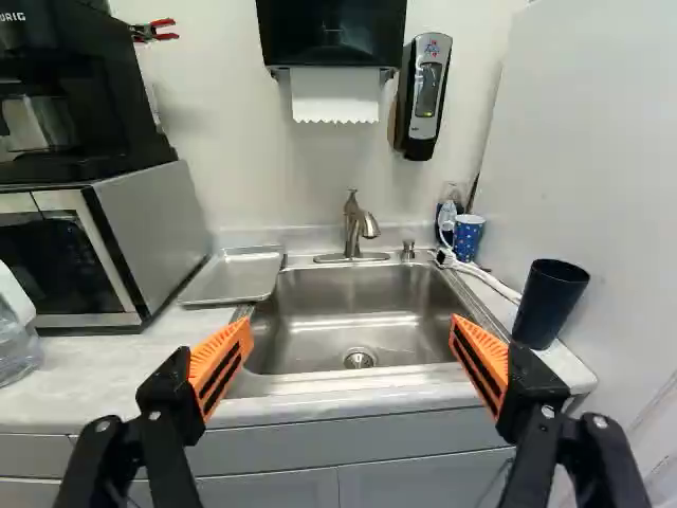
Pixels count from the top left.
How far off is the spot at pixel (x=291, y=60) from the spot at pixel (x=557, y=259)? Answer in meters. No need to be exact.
0.67 m
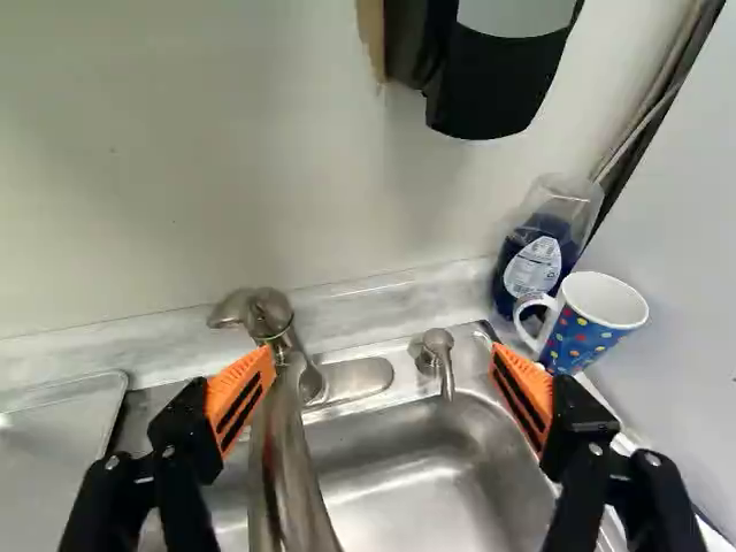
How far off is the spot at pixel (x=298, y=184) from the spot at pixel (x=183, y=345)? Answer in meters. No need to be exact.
0.28 m
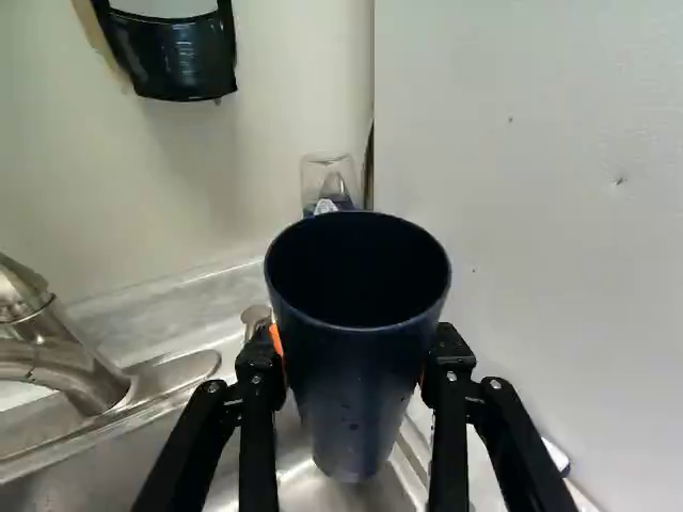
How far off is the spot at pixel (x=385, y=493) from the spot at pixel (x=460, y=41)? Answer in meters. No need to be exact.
0.44 m
